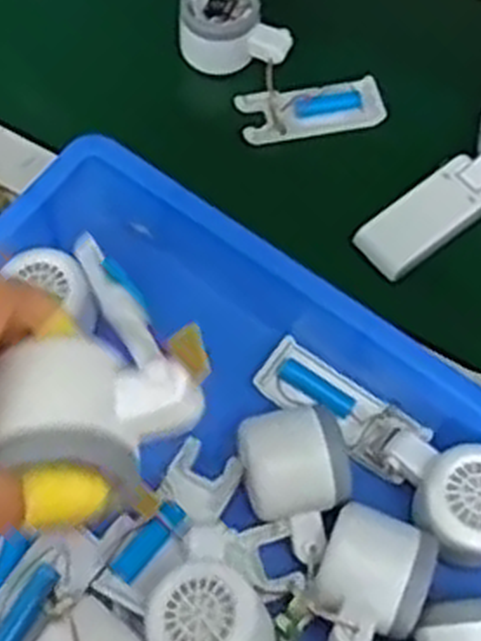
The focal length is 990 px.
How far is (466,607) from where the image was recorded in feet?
1.735

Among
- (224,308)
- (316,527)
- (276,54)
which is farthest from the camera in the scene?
(276,54)

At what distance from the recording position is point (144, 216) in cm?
63.0

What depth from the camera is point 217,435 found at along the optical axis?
0.643 m

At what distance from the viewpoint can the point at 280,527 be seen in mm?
569

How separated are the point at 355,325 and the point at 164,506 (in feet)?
0.524

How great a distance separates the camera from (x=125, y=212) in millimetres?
629

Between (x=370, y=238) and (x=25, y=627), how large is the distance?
1.051 ft

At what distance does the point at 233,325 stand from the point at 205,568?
6.80 inches

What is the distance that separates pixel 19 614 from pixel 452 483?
243mm

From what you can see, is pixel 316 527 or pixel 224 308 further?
pixel 224 308

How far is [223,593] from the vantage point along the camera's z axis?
513 mm

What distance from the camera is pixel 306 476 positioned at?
1.823 feet

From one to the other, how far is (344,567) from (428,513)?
5.8 centimetres

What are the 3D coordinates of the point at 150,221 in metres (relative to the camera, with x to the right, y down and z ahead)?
(-0.058, -0.064, 0.631)

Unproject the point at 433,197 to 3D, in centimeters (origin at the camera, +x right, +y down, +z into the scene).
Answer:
(13.1, -8.5, 67.5)

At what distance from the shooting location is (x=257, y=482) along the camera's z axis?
560mm

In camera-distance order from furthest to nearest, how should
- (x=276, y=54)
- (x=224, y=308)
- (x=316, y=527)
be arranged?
(x=276, y=54) → (x=224, y=308) → (x=316, y=527)

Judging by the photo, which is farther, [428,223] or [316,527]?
[428,223]

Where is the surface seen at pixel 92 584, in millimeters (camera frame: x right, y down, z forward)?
(-81, 142, 554)

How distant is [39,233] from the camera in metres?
0.597

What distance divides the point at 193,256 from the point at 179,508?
160 mm
